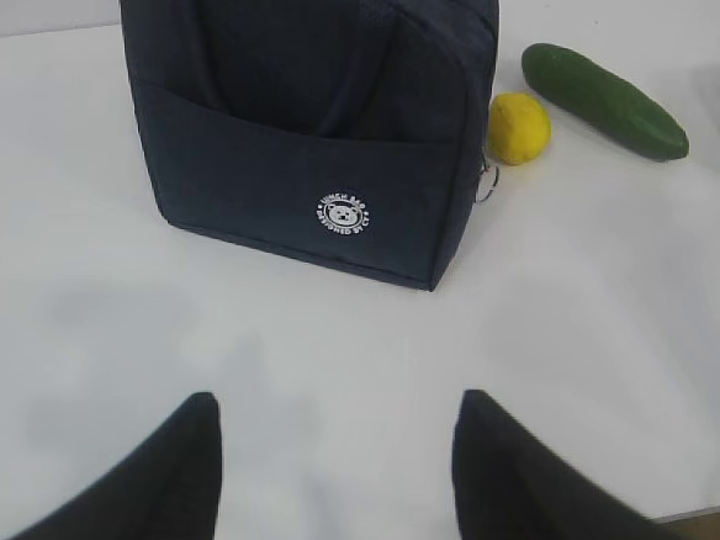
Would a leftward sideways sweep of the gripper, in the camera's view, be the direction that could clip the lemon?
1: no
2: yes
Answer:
1
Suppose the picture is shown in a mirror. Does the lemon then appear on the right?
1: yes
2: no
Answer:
2
